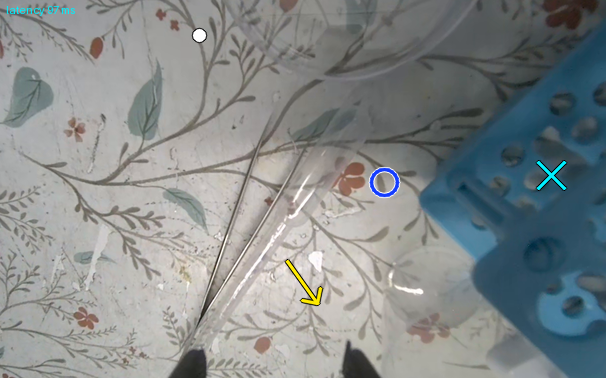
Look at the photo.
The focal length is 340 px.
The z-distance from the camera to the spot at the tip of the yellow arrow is 0.162 metres.
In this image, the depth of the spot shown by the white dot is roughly 0.129 metres.
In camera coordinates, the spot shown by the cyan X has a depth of 0.122 metres.
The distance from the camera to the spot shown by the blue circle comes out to 0.141 metres.
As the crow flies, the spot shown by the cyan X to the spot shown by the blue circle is 0.055 metres.
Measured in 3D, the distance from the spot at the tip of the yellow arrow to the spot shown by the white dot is 0.123 metres.
